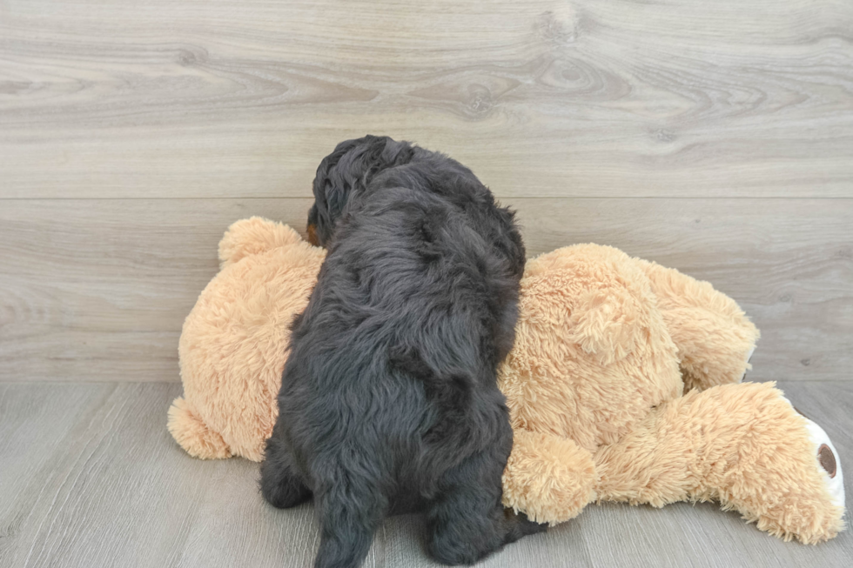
The depth at the tan teddy bear is 754 mm.
Relative to the camera, point (93, 197) sits at a depth of 924 mm.
A straight line from the black puppy at pixel (400, 356) to the tan teddy bear at pixel (560, 379) would be 180 mm long.
Judging by eye, the black puppy is 657 mm from the camera.
In this image, the depth of point (268, 361) is roughly 795 mm.
Looking at point (699, 414) and point (9, 209), what sits nearer the lens is point (699, 414).
The distance from point (699, 414) to point (9, 209) is 795 mm.
